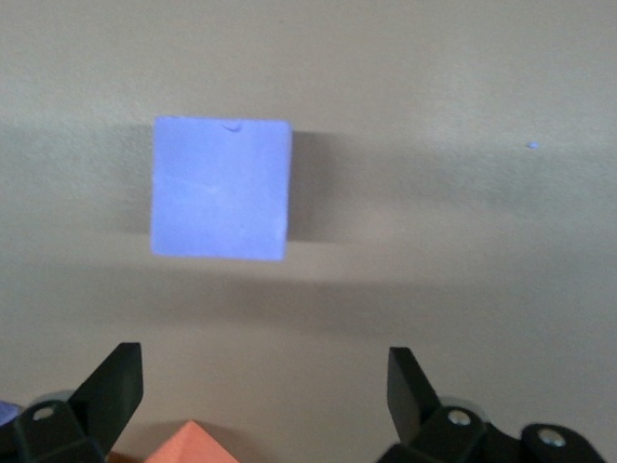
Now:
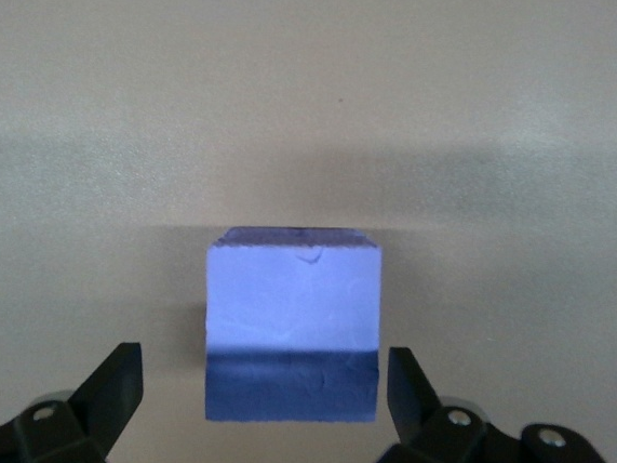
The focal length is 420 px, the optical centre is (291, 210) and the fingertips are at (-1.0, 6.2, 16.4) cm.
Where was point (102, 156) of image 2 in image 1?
[82, 66]
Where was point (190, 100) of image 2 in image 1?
[156, 18]
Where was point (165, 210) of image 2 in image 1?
[132, 111]
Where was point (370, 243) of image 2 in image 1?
[282, 119]
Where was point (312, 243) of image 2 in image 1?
[237, 118]
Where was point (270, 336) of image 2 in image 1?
[201, 188]
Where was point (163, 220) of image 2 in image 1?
[129, 118]
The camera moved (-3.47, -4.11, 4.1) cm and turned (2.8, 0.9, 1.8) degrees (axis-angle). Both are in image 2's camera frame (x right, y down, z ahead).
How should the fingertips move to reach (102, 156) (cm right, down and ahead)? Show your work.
Same point in image 1: (82, 66)
Lens distortion: small
Corrected for the turn = (82, 66) rotated by (-2.8, -0.9, -1.8) degrees = (73, 94)
Disparity in y = 94 - 156 = -62 px
Pixels from centre = 94 - 210 = -116 px
Depth = (focal length × move down - pixels from centre × move ahead) / disparity = (420 × (-4.11) - (-116) × 4.1) / (-62) = (-1726.2 - (-475.6)) / (-62) = -1250.6 / (-62) = 20.2 cm
Right of the camera = (x - centre x) × depth / focal length = (102 - 291) × 20.2 / 420 = -9.1 cm
Down from the camera = (y - centre y) × depth / focal length = (156 - 210) × 20.2 / 420 = -2.6 cm
From the fingertips = (right, down, depth) - fingertips = (-9.1, -2.6, 20.2) - (-1.0, 6.2, 16.4) = (-8.1, -8.8, 3.8) cm
Between the fingers? no
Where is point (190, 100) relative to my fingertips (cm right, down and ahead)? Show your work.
Same point in image 1: (156, 18)
Lens distortion: small
Corrected for the turn = (156, 18) rotated by (-2.8, -0.9, -1.8) degrees = (146, 46)
Disparity in y = 46 - 100 = -54 px
Pixels from centre = 46 - 210 = -164 px
Depth = (focal length × move down - pixels from centre × move ahead) / disparity = (420 × (-4.11) - (-164) × 4.1) / (-54) = (-1726.2 - (-672.4)) / (-54) = -1053.8 / (-54) = 19.5 cm
Right of the camera = (x - centre x) × depth / focal length = (190 - 291) × 19.5 / 420 = -4.7 cm
Down from the camera = (y - centre y) × depth / focal length = (100 - 210) × 19.5 / 420 = -5.1 cm
From the fingertips = (right, down, depth) - fingertips = (-4.7, -5.1, 19.5) - (-1.0, 6.2, 16.4) = (-3.7, -11.3, 3.1) cm
Between the fingers? no
